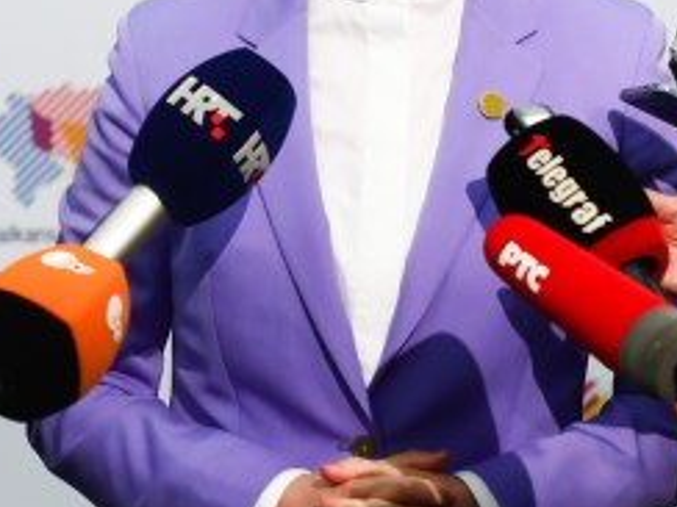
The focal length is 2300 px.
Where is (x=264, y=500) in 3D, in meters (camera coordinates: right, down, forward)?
(-0.07, 0.22, 2.05)

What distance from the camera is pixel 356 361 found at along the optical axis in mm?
2110

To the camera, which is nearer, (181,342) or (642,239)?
(642,239)

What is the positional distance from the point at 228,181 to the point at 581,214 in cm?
30

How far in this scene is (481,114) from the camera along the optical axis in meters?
2.15

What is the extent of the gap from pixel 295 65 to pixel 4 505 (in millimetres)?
1772

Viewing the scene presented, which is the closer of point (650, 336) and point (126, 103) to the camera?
point (650, 336)

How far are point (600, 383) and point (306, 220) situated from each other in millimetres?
1498

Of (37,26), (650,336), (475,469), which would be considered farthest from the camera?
(37,26)

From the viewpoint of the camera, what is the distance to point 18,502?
149 inches

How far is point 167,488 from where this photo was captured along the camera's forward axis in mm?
2072

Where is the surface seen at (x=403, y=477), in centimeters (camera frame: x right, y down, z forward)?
(6, 20, 204)

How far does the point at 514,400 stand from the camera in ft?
7.02

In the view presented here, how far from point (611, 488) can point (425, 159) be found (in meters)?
0.36

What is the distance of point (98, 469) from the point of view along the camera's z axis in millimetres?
2134

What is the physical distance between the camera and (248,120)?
6.29ft

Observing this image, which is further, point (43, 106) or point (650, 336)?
point (43, 106)

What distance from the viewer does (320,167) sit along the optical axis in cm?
219

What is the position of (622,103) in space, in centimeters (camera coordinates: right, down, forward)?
(27, -14, 219)

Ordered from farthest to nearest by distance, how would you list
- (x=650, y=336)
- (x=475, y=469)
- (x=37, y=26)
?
(x=37, y=26) > (x=475, y=469) > (x=650, y=336)

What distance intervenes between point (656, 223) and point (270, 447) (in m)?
0.50

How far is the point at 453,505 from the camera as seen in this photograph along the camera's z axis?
2.04 m

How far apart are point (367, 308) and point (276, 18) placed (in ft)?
0.99
